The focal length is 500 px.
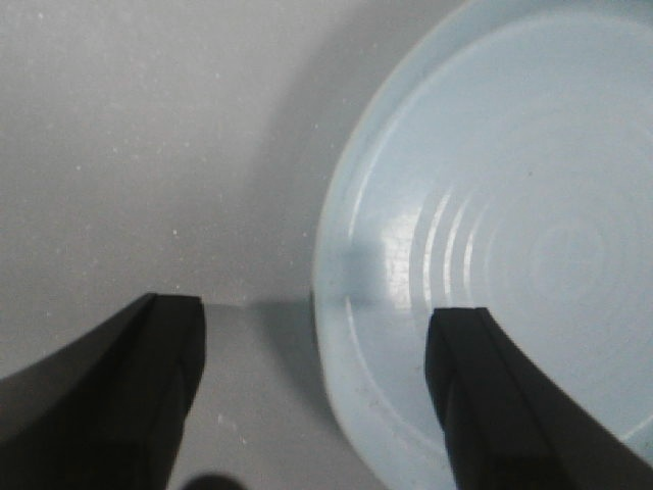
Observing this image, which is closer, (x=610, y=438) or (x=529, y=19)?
(x=610, y=438)

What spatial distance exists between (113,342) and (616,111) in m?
0.17

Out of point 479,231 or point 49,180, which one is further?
point 479,231

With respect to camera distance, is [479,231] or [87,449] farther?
[479,231]

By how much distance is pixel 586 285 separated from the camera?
18.1cm

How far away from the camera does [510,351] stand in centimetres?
9.5

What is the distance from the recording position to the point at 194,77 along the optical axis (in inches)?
5.45

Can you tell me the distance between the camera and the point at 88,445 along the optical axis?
0.07 metres

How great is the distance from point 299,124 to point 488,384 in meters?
0.09

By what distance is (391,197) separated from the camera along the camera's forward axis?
15.6cm

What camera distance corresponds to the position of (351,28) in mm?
146

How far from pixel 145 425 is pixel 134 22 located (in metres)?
0.10

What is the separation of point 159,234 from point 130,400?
7.4 cm

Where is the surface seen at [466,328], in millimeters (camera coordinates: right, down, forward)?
(28, 22, 103)

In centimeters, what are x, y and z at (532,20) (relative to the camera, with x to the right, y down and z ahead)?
(6.4, -6.3, 15.8)

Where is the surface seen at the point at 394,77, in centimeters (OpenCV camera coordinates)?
(2.0, -4.4, 15.1)

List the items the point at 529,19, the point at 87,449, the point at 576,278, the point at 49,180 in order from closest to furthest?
the point at 87,449 < the point at 49,180 < the point at 529,19 < the point at 576,278

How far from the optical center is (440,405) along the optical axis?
10.1 centimetres

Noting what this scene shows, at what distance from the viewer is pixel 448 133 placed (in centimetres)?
15.7

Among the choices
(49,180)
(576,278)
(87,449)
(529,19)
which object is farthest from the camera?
(576,278)

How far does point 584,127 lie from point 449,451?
124 millimetres

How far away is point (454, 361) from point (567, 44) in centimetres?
12.2

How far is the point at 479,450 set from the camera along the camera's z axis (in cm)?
7.6
